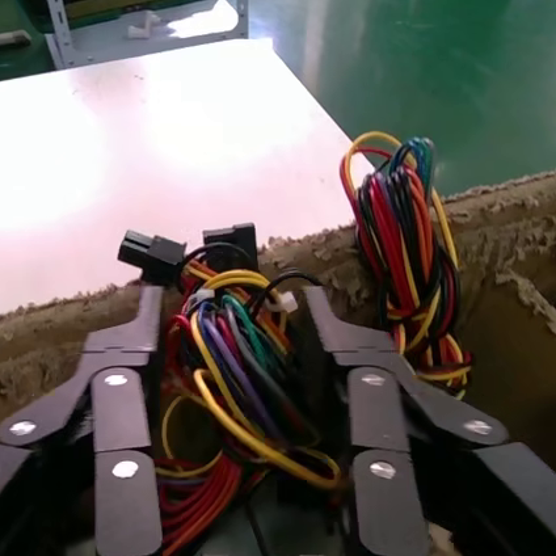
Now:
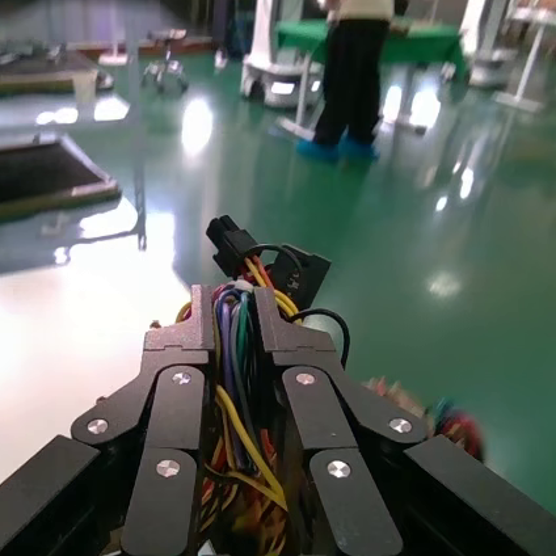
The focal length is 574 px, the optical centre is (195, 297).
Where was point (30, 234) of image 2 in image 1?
[116, 35]
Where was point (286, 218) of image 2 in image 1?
[412, 25]
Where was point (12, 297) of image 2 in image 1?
[92, 90]
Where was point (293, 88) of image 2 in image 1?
out of view
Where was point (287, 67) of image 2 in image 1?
out of view
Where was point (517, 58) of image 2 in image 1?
out of view
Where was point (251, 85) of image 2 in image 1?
out of view
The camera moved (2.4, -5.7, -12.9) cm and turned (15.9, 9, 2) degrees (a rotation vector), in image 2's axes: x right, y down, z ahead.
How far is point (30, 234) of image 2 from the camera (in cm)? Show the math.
In image 1: (116, 35)
Lens distortion: small
Corrected for the turn = (116, 35) rotated by (-15.9, -9, -2) degrees = (25, 209)
Shift in y = 209 - 234 = -25 px
Pixels from centre = 209 - 297 = -88 px
Depth = (focal length · move down - pixels from centre · move ahead) / shift = (574 · (-5.7) - (-88) · (-12.9)) / (-25) = (-3271.8 - 1135.2) / (-25) = -4407 / (-25) = 176.3 cm
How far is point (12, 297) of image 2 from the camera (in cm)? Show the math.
In image 1: (92, 90)
Lens distortion: small
Corrected for the turn = (92, 90) rotated by (-15.9, -9, -2) degrees = (-1, 258)
Shift in y = 258 - 297 = -39 px
Pixels from centre = 258 - 297 = -39 px
Depth = (focal length · move down - pixels from centre · move ahead) / shift = (574 · (-5.7) - (-39) · (-12.9)) / (-39) = (-3271.8 - 503.1) / (-39) = -3774.9 / (-39) = 96.8 cm
